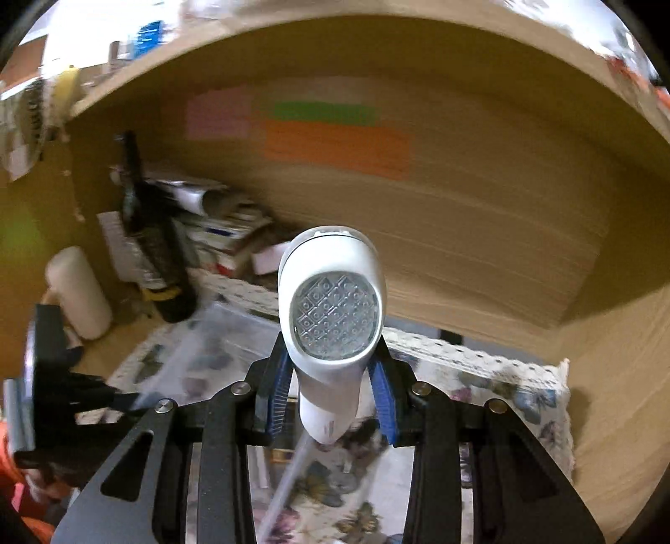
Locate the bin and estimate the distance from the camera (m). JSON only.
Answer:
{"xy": [218, 335], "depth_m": 0.306}

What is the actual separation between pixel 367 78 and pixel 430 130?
9.9 centimetres

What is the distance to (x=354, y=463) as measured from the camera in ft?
0.695

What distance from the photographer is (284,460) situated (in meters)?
0.208

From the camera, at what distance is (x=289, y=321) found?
3.66 inches

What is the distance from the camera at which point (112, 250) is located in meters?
0.344

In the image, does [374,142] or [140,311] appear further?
[140,311]

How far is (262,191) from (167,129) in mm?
264

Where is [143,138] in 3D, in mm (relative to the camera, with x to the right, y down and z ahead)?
(-404, -305, 398)

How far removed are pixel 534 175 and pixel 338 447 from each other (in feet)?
1.255

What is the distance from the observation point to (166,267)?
1.007 ft

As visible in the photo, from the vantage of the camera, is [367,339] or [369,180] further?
[369,180]

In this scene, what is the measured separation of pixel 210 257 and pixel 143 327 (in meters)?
0.177

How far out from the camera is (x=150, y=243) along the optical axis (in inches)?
10.79

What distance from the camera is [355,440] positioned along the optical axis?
9.19 inches

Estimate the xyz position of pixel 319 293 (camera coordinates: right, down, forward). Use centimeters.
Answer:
(-0.3, 0.6, 9.3)

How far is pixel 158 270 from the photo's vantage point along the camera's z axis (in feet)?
0.976
